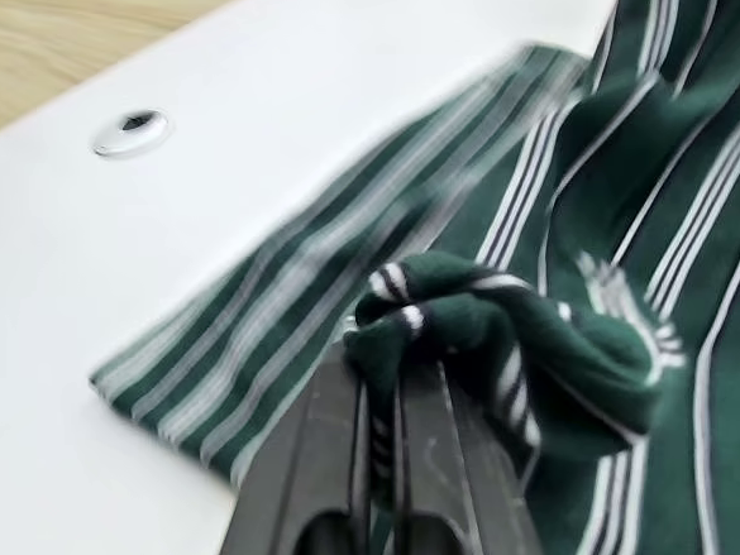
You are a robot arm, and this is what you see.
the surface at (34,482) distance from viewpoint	5.6 in
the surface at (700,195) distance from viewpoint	6.9 in
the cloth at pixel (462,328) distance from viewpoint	2.8 in
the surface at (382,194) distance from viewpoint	8.4 in
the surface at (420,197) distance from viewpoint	8.0 in
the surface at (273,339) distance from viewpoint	6.4 in
